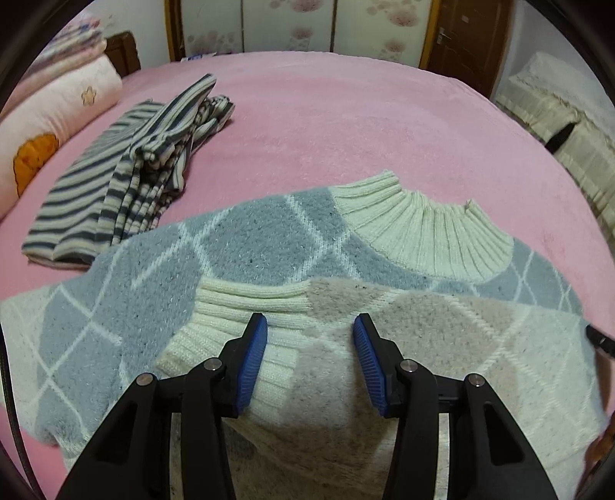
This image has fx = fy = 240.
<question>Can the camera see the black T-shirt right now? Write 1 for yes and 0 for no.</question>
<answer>0</answer>
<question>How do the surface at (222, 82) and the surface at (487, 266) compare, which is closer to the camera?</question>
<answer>the surface at (487, 266)</answer>
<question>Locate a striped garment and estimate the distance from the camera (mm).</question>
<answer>(127, 180), 148 mm</answer>
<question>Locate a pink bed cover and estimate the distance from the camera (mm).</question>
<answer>(346, 116), 282 mm</answer>
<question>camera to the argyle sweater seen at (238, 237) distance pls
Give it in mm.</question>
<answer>142 mm</answer>
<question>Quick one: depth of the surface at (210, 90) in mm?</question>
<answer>218 mm</answer>
